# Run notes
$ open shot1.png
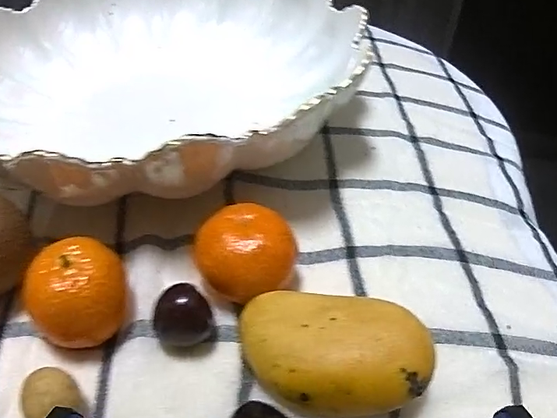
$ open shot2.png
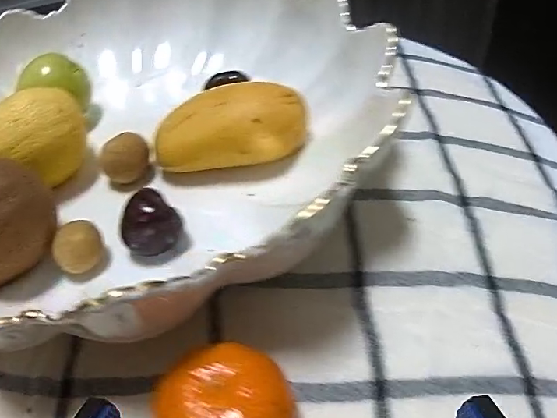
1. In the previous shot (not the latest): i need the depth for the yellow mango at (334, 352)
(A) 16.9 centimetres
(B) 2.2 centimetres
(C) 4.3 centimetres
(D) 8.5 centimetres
A
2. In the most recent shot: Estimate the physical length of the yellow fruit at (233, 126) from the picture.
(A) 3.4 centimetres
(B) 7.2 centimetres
B
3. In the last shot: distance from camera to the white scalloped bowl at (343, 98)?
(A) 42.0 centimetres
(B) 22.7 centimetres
B
